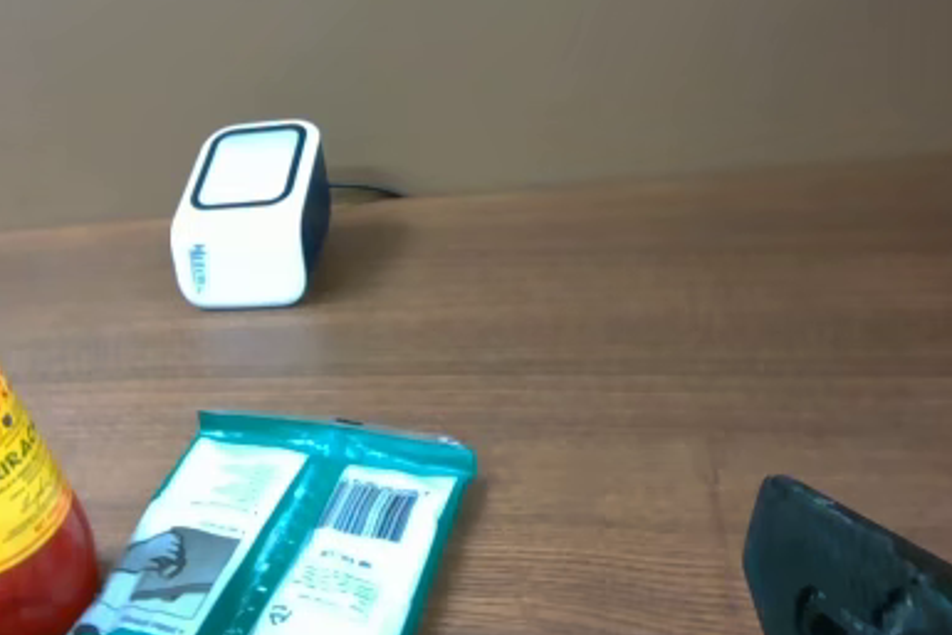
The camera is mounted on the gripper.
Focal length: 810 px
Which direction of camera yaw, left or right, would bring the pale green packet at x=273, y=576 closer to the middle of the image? left
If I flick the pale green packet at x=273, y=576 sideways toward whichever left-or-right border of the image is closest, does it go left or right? left
